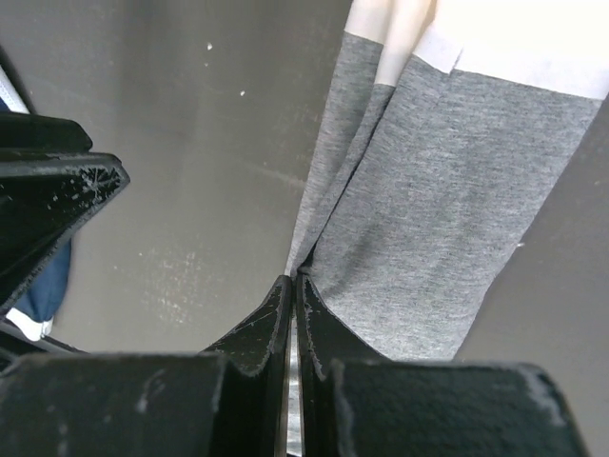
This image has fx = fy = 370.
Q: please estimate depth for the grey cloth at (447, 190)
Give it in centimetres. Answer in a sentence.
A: From where the picture was taken, the grey cloth at (447, 190) is about 13.6cm away.
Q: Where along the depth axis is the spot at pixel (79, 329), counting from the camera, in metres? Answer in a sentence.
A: The camera is separated from the spot at pixel (79, 329) by 0.254m.
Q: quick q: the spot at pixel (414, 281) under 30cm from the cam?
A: yes
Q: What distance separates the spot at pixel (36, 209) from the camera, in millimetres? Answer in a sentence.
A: The distance between the lens and the spot at pixel (36, 209) is 110mm.
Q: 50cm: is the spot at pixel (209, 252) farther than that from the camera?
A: no
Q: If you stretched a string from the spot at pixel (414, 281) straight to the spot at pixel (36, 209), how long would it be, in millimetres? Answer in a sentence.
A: The spot at pixel (414, 281) and the spot at pixel (36, 209) sit about 136mm from each other.
